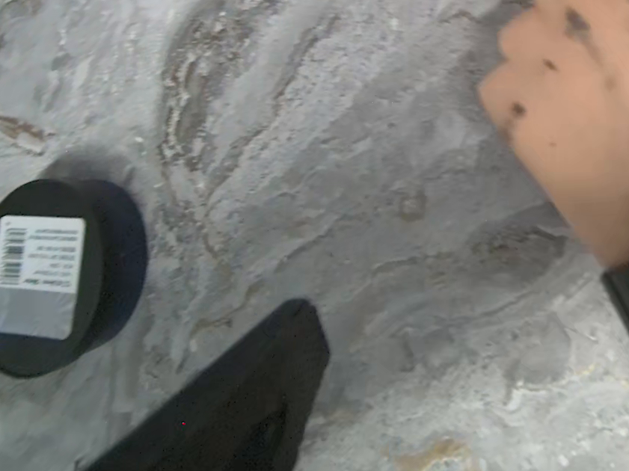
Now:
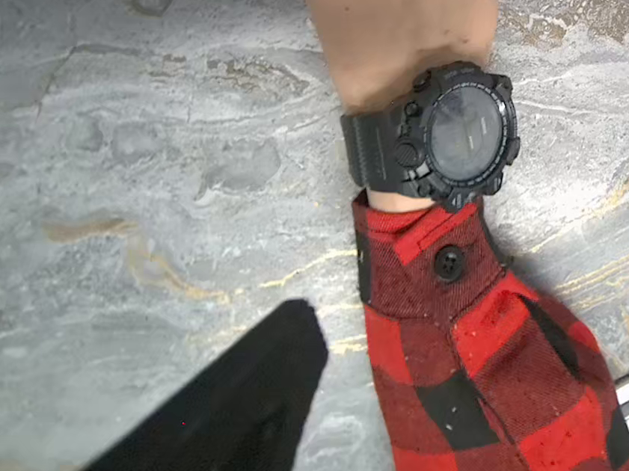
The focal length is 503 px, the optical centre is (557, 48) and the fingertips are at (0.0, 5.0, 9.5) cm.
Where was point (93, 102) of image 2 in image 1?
[397, 320]
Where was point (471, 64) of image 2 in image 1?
out of view
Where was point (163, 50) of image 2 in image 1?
[433, 250]
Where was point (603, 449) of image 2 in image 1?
out of view
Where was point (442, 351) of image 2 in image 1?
out of view
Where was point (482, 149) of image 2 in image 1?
out of view
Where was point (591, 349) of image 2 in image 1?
out of view
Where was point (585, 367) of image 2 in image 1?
out of view
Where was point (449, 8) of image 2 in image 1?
out of view
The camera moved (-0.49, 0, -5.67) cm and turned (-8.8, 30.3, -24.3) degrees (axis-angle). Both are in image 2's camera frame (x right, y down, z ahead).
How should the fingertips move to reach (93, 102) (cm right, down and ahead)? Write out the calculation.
In image 1: (397, 320)
Lens distortion: small
With the camera's turn undone = (397, 320) rotated by (8.8, -30.3, 24.3) degrees = (-108, 138)
Parallax in x = -108 - 93 = -201 px
Pixels from centre = -108 - 557 = -665 px
Depth = (focal length × move right - pixels from centre × move ahead) / parallax = (503 × (-0.49) - (-665) × (-5.67)) / (-201) = (-246.47 - 3770.55) / (-201) = -4017.02 / (-201) = 20.0 cm
Right of the camera ≈ -18.5 cm
Down from the camera ≈ 2.0 cm
Offset = (right, down, depth) - fingertips = (-18.5, 2.0, 20.0) - (0.0, 5.0, 9.5) = (-18.5, -3.0, 10.5) cm
Between the fingers? no
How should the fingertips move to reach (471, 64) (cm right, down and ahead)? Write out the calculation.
In image 1: out of view, so can't triangulate
Estimated depth ≈ 20.4 cm
Right of the camera = (x - centre x) × depth / focal length = (471 - 557) × 20.4 / 503 = -3.5 cm
Down from the camera = (y - centre y) × depth / focal length = (64 - 48) × 20.4 / 503 = 0.6 cm
Offset = (right, down, depth) - fingertips = (-3.5, 0.6, 20.4) - (0.0, 5.0, 9.5) = (-3.5, -4.4, 10.9) cm
Between the fingers? no
